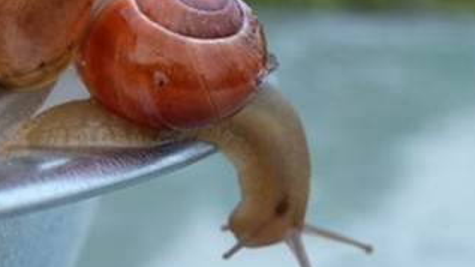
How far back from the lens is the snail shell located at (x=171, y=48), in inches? 11.2 in
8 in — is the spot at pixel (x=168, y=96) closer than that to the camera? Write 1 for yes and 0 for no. 0
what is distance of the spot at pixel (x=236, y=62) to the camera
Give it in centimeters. 28.6 cm
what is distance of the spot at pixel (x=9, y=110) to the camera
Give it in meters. 0.290 m
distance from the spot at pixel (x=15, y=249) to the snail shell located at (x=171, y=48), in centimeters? 2.8 cm
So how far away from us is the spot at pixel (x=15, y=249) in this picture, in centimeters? 28.1 cm
